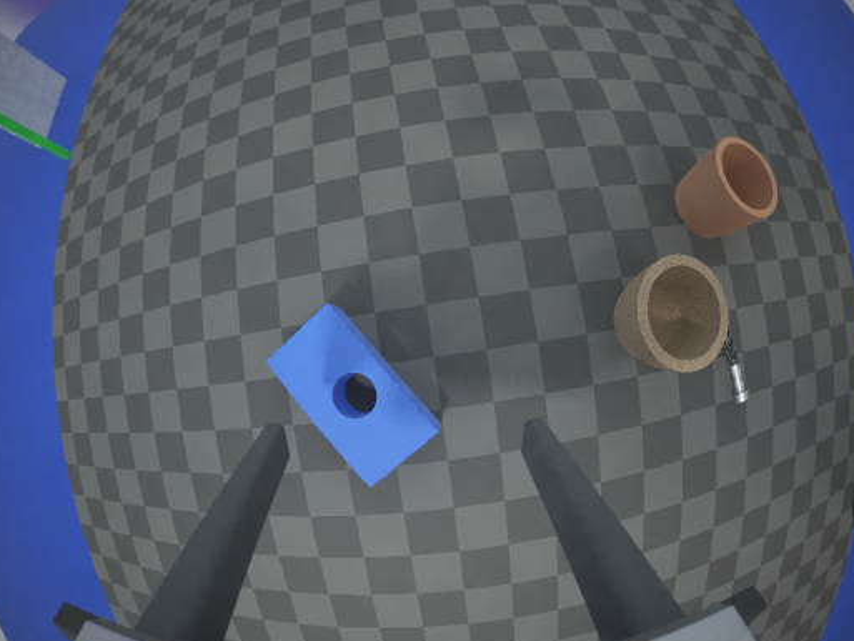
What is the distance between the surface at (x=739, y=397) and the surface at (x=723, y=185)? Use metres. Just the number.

0.104

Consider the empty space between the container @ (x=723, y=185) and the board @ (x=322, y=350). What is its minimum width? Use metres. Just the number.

0.160

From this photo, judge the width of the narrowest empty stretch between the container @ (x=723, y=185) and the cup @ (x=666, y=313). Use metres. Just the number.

0.033

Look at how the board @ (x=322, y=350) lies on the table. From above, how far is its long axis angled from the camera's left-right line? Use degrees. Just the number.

48

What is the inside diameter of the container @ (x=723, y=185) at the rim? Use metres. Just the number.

0.034

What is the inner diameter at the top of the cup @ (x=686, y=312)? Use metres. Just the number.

0.038

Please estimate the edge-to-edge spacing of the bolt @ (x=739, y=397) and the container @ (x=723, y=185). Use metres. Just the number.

0.045

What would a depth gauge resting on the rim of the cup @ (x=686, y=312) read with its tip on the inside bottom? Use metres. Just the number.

0.028

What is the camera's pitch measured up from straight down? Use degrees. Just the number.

7

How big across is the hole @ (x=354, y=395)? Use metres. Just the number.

0.019

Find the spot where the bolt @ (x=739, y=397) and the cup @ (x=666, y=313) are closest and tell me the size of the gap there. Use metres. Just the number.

0.023

